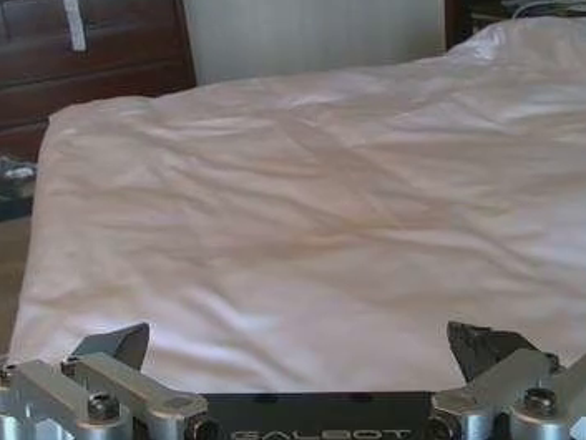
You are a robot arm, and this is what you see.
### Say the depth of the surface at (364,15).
369 cm

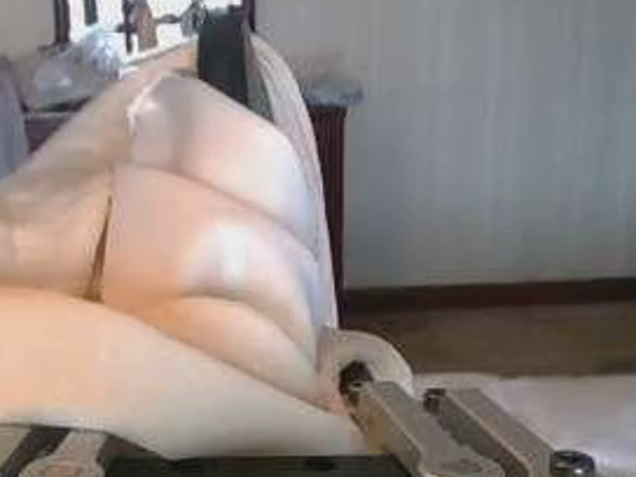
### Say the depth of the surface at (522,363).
332 cm

